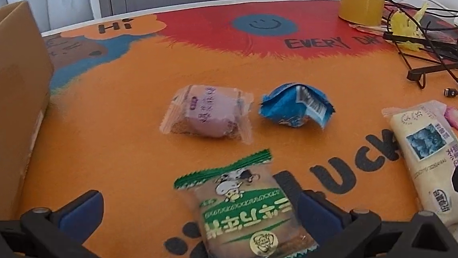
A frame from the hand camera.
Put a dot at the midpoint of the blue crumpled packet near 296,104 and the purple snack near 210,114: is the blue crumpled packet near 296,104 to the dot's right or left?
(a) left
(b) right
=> b
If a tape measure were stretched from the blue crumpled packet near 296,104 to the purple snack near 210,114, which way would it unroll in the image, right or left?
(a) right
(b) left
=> b
